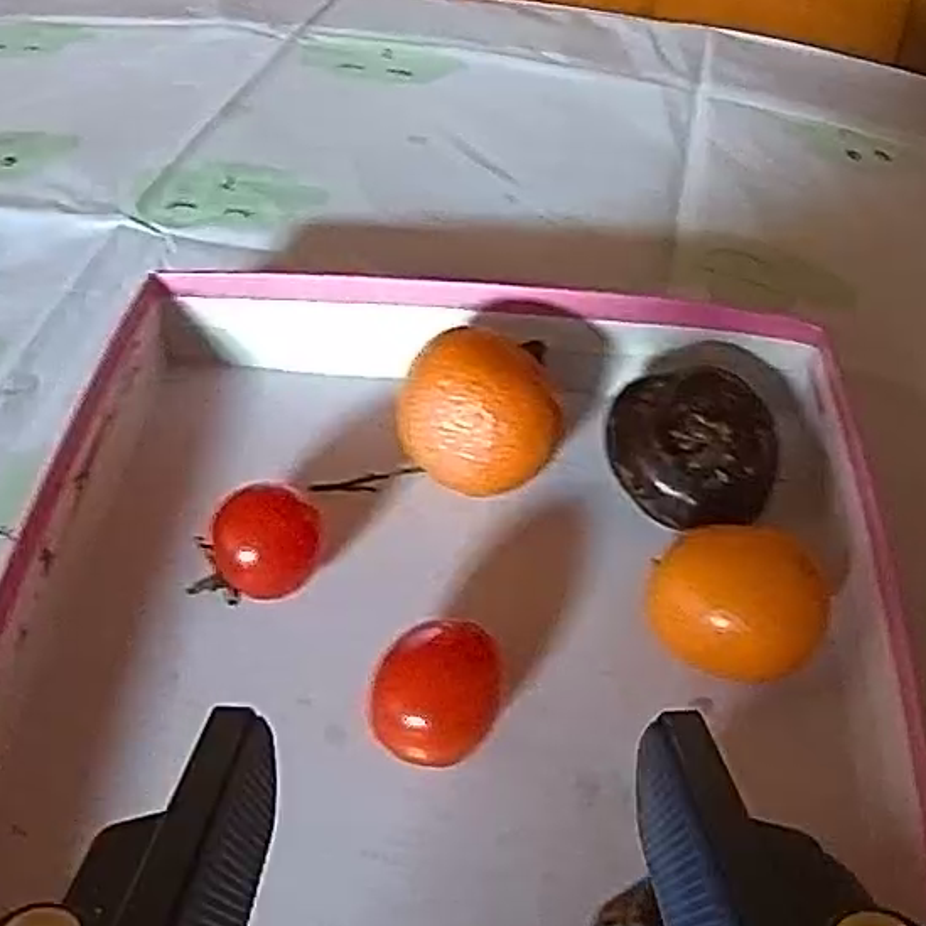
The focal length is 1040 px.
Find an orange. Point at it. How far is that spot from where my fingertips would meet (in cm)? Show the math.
Where the fingertips would meet: pixel (449, 732), depth ~ 13.1 cm
Orange: pixel (473, 415), depth ~ 23.5 cm
Forward = object depth - fingertip depth = 23.5 - 13.1 = 10.4 cm
Right of the fingertips ~ 0.5 cm
Down from the fingertips ~ -4.5 cm
Total distance = sqrt(forward**2 + right**2 + down**2) = sqrt(10.4**2 + 0.5**2 + (-4.5)**2) = 11.3 cm
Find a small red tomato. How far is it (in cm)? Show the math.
Pixel: (436, 697)
Opposite edges: (436, 621), (436, 764)
Size in the image = 764 - 621 = 143 px
Actual size ~ 2.8 cm
Distance = focal length * actual size / size in the image = 1040 * 2.8 / 143 = 20.4 cm
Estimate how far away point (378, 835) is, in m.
0.197
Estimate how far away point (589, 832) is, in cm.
19.8
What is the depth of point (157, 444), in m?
0.266
